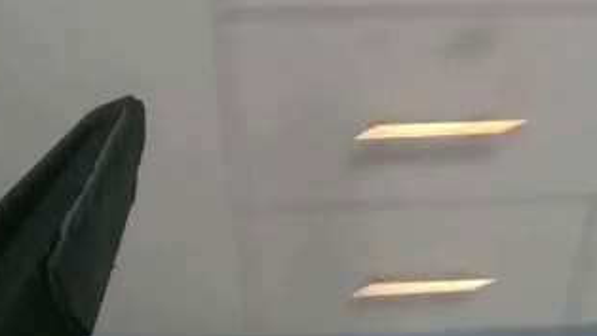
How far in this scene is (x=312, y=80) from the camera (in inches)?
24.17

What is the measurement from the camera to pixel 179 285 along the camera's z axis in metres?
0.793

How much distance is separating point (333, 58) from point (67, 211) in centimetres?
51.8

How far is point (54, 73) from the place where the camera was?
1.990ft

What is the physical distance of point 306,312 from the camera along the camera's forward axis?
0.825 m

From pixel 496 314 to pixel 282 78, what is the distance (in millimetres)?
465

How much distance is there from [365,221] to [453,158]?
0.128 meters

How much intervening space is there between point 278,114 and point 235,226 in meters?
0.163

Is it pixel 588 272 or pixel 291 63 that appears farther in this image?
pixel 588 272

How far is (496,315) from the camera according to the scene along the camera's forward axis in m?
0.848

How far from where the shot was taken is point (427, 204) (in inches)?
28.18

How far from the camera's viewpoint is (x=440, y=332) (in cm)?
88.4

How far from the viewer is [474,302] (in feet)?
2.711

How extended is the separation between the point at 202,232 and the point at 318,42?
10.91 inches

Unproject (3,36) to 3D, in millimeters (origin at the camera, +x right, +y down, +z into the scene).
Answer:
(-271, -122, 583)

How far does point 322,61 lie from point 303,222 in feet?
0.697

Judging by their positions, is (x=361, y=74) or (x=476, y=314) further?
(x=476, y=314)

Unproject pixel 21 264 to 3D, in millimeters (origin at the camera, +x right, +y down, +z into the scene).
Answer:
(-38, 13, 89)

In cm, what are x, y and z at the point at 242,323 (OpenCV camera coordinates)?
(-7.2, 20.4, 84.2)

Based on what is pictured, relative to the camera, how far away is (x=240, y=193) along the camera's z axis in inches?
27.65

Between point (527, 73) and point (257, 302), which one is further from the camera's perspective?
point (257, 302)
